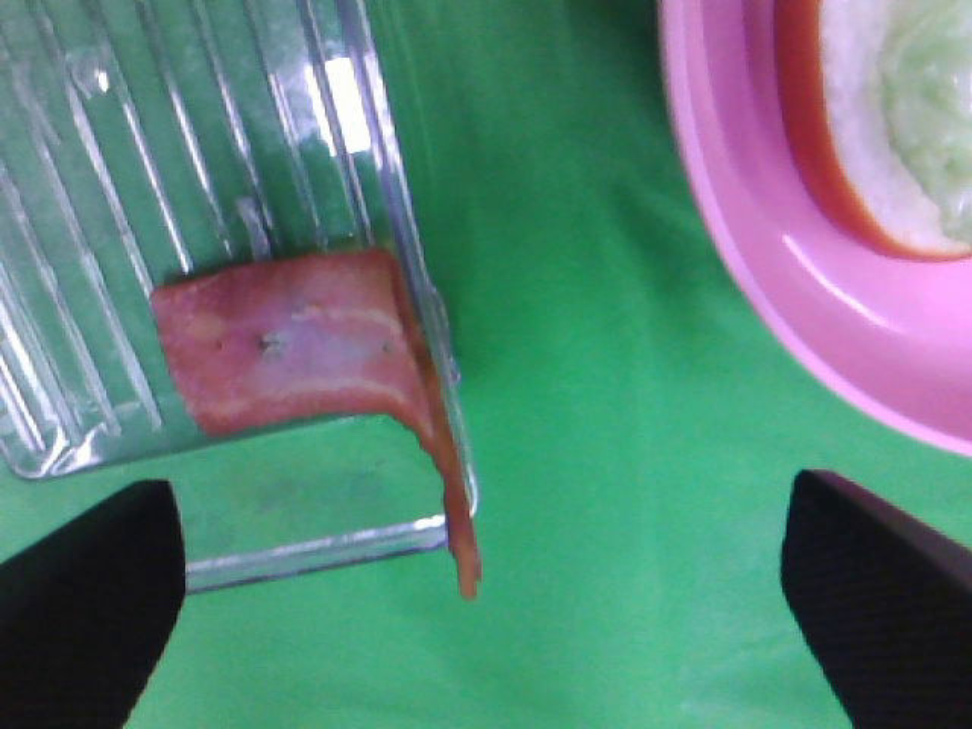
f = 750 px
Would a small leftward step of the gripper, as seen by the wrist camera, shrink its side-to-side gap to the bacon at pixel (312, 334)?
a. no
b. yes
Answer: b
Hand placement for shoving the bacon at pixel (312, 334) away from the gripper: left or right side of it, from the camera's view?
a. left
b. right
Answer: b
